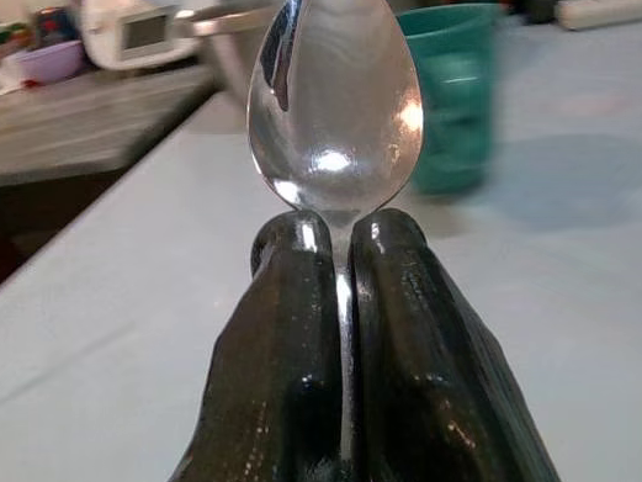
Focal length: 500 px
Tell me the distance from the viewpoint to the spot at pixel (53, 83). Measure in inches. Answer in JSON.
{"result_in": 39.4}
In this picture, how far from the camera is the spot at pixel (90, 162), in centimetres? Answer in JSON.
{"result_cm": 48.5}
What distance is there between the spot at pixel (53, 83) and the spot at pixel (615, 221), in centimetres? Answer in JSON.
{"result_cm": 108.6}
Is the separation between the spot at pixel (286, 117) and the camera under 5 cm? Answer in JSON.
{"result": false}
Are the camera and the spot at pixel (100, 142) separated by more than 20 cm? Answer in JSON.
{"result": true}
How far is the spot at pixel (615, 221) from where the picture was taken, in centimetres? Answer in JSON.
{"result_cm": 23.2}
